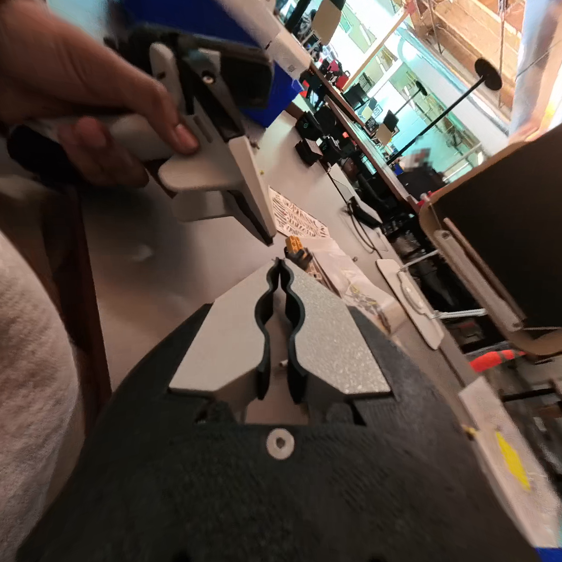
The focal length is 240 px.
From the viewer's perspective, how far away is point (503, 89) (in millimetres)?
4426

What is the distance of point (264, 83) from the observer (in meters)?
0.213

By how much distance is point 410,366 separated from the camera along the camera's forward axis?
71 millimetres

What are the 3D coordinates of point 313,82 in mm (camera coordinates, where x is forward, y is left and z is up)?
(2188, -303, 1838)

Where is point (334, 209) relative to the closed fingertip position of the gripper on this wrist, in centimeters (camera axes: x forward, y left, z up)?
(40.0, -12.6, 15.3)

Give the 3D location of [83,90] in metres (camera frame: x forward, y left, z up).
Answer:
(0.132, 0.111, 0.107)

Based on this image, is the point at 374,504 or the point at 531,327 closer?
the point at 374,504

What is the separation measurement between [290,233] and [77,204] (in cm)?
23.9

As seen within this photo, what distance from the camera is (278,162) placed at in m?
0.465

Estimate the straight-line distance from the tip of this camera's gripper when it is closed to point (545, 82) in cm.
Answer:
542.7

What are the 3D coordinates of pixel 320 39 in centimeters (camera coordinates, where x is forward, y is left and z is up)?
(218.7, -37.1, 224.3)

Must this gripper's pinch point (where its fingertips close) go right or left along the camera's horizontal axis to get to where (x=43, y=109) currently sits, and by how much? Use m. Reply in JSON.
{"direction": "left", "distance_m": 0.138}

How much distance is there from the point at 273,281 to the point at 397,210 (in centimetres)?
214.0

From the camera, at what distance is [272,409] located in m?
0.180

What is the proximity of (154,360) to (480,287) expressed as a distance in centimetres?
51.8

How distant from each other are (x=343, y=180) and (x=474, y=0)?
6.383 m

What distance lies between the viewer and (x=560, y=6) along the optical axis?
7.852 ft

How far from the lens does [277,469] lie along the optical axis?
0.046 metres

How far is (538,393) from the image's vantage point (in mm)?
3078

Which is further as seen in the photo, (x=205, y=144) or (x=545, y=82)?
(x=545, y=82)

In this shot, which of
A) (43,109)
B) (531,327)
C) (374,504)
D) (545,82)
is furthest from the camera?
(545,82)

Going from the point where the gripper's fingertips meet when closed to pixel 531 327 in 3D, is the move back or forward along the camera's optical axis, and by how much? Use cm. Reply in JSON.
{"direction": "forward", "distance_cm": 24.2}

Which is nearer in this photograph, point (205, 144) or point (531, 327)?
point (205, 144)

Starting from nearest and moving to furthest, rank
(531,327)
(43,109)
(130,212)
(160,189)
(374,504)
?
(374,504)
(43,109)
(130,212)
(160,189)
(531,327)

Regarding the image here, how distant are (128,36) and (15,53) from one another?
8.0cm

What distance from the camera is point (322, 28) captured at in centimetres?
214.7

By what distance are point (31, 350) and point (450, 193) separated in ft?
1.833
